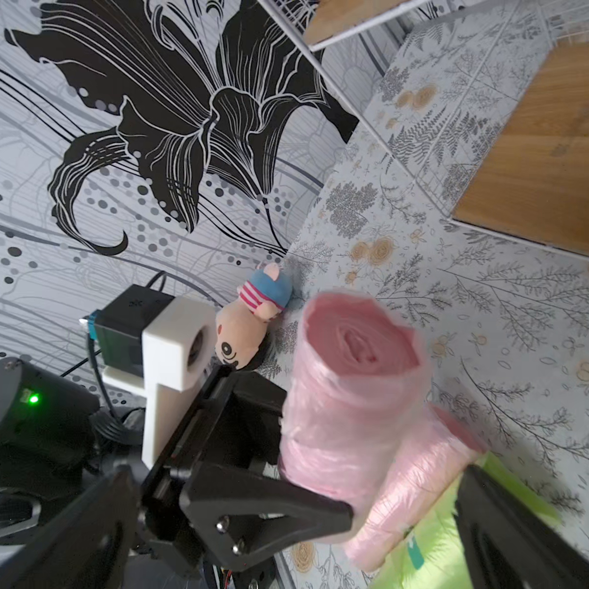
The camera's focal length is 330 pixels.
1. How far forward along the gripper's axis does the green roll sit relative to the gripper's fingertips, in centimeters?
7.4 cm.
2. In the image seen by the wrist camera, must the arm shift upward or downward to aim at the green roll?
Down.
